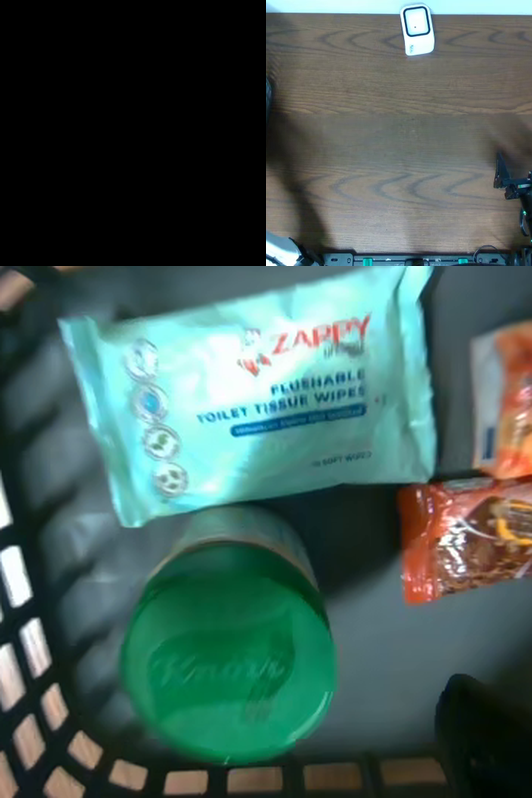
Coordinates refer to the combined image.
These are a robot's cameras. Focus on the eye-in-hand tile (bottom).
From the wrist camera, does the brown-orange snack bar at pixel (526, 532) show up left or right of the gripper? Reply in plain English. Right, as far as I can tell.
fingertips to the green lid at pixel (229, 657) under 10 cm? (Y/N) Y
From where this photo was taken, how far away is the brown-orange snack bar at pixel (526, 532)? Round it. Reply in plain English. 19 cm or so.
